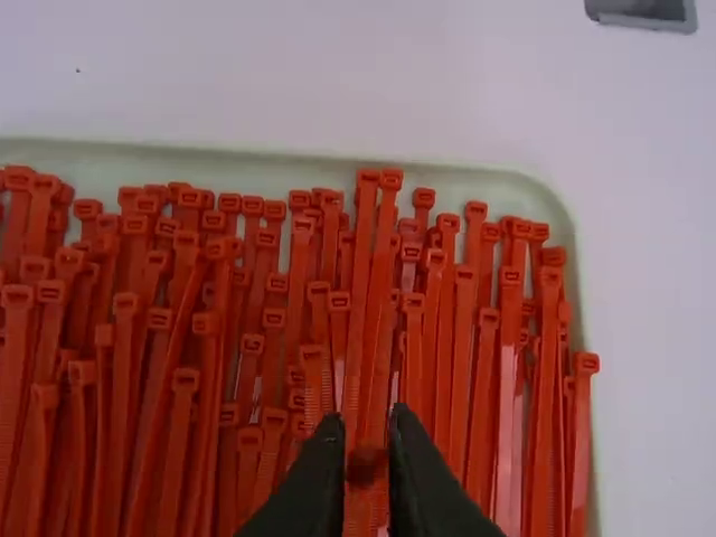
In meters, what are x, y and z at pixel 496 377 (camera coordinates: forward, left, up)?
(0.179, -0.053, -0.043)

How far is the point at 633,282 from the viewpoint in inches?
8.07

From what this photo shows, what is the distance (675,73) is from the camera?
0.236 meters

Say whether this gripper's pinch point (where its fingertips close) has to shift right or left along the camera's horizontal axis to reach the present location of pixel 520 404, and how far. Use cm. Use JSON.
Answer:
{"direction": "right", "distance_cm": 6.2}

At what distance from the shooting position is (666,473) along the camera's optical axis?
187 mm

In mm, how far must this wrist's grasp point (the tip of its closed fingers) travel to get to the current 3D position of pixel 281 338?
85

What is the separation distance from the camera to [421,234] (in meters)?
0.190

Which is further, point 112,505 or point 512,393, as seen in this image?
point 512,393

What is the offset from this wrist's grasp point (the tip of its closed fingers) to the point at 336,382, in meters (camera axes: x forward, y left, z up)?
(0.073, 0.013, -0.007)

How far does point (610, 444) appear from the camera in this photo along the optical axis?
0.613 ft

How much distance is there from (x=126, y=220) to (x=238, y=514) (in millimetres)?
118

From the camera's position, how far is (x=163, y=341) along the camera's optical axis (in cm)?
16.1

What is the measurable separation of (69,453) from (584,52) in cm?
29.6

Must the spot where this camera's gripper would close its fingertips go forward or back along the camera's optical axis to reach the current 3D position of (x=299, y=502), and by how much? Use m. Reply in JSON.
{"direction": "back", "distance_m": 0.036}

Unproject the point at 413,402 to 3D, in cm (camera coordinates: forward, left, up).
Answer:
(16.8, -1.8, -5.0)

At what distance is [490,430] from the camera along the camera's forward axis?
175 mm

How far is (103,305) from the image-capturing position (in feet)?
0.534

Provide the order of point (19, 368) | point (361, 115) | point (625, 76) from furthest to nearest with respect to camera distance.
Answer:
1. point (625, 76)
2. point (361, 115)
3. point (19, 368)

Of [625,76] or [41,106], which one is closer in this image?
[41,106]

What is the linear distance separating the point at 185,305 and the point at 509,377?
0.426 feet

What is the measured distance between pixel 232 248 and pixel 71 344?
67 millimetres

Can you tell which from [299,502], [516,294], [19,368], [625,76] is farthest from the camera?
[625,76]

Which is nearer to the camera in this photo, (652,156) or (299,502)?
(299,502)

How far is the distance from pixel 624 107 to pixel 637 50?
0.126 ft

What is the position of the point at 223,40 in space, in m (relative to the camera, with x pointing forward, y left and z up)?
(0.206, 0.069, 0.110)

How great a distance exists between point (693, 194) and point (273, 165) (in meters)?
0.209

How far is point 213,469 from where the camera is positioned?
156 millimetres
